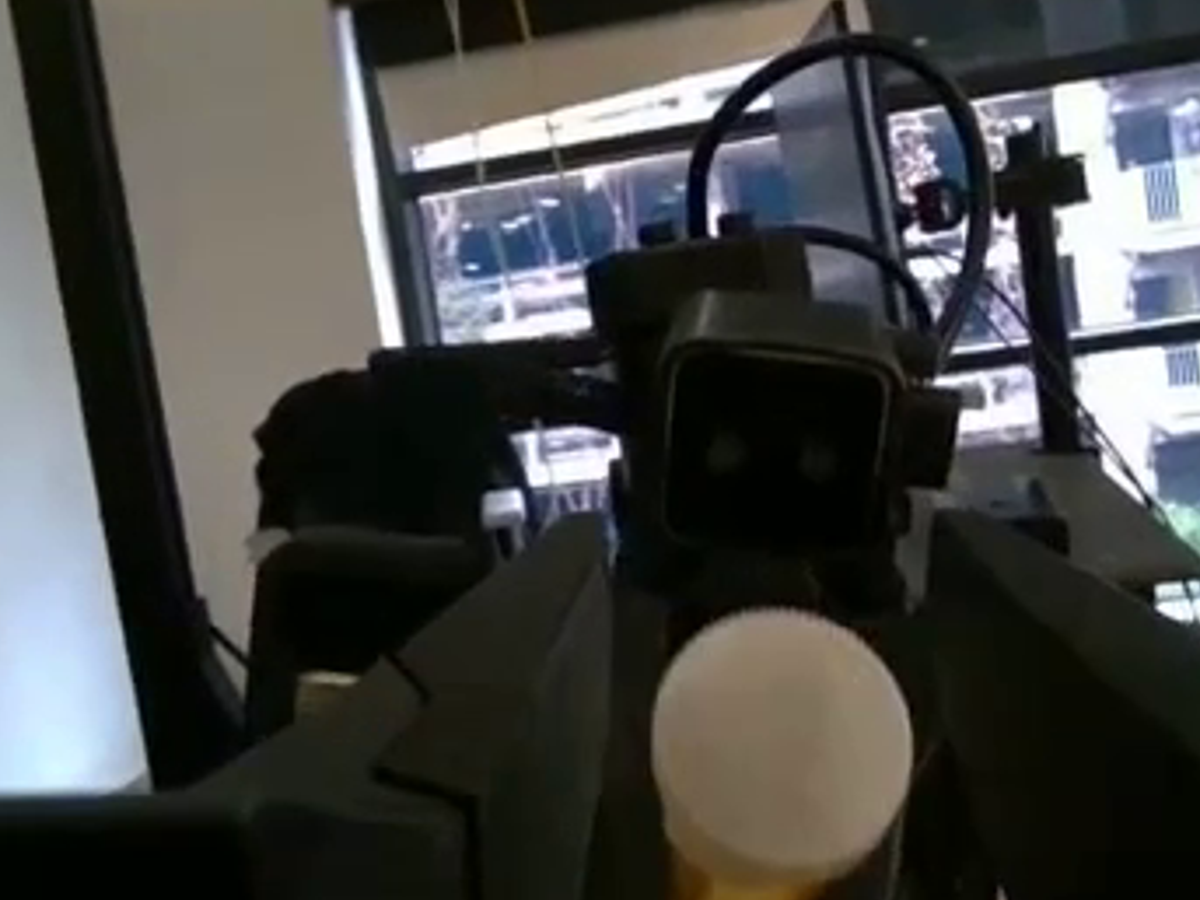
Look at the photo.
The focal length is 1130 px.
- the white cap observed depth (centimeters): 11
